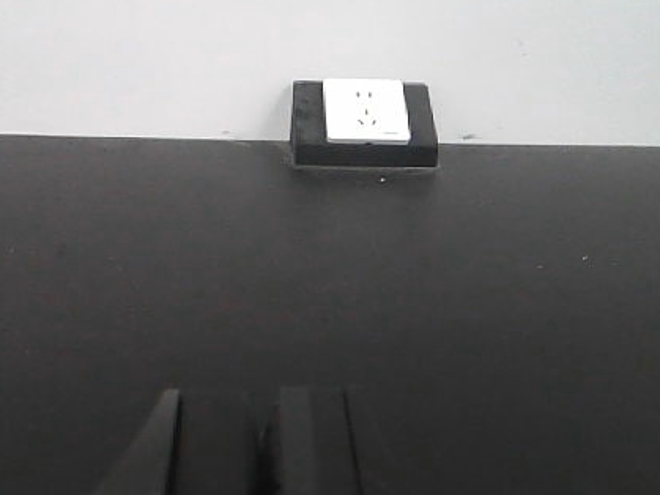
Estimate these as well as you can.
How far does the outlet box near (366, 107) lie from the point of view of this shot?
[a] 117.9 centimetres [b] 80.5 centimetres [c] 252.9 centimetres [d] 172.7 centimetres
[b]
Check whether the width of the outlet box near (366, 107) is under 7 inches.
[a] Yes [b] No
[a]
